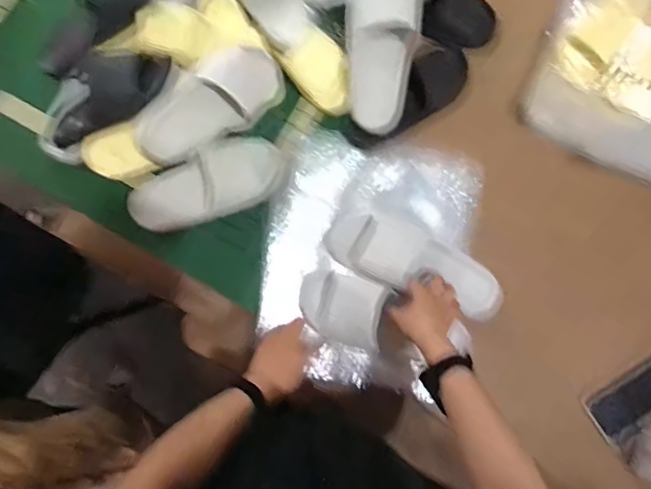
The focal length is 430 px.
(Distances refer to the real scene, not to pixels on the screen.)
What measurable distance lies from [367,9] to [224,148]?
1.051 ft

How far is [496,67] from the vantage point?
0.949 meters

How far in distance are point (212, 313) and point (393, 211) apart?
1.212 feet

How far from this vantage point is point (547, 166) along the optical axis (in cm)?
86.8

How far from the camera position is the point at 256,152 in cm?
74.6

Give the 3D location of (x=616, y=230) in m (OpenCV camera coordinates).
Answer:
(0.480, -0.024, 0.710)

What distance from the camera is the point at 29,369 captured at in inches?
38.18

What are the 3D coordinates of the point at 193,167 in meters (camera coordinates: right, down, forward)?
(-0.220, -0.128, 0.714)

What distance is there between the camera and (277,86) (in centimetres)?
74.4

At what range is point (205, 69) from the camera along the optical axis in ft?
2.290

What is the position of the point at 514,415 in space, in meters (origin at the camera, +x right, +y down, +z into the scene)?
(0.330, 0.298, 0.749)

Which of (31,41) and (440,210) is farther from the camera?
(31,41)

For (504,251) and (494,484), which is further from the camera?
(504,251)

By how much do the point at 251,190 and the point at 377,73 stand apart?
0.286 metres

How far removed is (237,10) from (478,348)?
0.784m

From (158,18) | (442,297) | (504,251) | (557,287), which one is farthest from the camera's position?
(504,251)

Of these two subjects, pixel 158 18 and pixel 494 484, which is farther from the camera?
pixel 158 18

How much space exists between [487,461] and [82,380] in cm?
140.2

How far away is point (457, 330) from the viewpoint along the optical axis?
64.9cm

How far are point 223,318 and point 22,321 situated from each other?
559 mm

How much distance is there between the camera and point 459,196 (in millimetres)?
730

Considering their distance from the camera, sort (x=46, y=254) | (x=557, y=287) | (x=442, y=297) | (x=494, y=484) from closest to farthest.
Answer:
1. (x=494, y=484)
2. (x=442, y=297)
3. (x=557, y=287)
4. (x=46, y=254)

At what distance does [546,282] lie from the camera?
0.798m
